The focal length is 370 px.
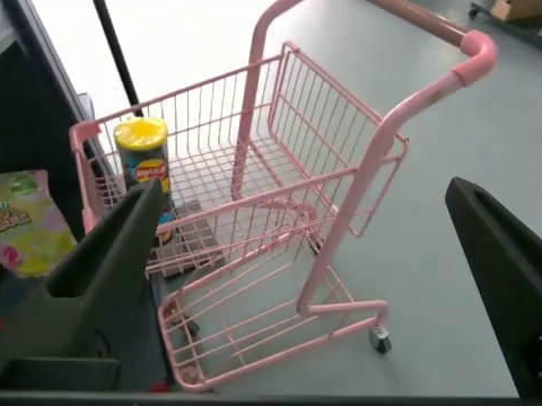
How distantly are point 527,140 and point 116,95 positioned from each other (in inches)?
83.76

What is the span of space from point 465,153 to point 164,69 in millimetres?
1772

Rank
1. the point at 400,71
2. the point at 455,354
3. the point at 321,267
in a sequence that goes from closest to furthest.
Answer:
the point at 321,267 < the point at 455,354 < the point at 400,71

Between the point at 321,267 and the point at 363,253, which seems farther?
the point at 363,253

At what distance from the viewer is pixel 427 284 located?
1257 millimetres

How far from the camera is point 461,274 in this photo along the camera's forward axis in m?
1.279

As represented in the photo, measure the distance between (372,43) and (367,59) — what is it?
241 mm

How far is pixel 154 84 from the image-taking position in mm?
2193

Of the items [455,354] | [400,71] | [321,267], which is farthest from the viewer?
[400,71]

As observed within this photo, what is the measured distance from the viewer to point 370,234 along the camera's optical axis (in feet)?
4.552

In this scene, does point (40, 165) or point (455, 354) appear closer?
point (40, 165)

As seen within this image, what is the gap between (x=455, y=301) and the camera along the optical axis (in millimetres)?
1214

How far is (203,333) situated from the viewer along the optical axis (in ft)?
3.713

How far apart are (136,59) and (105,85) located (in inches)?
14.29

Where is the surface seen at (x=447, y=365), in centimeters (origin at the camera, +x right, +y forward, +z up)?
(50.4, 107.1, -46.8)

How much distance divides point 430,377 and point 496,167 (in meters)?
1.056

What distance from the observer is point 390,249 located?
4.426ft

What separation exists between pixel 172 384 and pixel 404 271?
82.0 cm

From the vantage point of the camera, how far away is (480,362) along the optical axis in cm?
107.6

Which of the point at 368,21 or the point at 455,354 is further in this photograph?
the point at 368,21

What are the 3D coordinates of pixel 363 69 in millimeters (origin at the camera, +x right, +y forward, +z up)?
(570, 2342, 840)

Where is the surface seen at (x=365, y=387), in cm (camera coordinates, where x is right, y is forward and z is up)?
(25.7, 103.0, -50.9)

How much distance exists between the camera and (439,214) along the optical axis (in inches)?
57.33
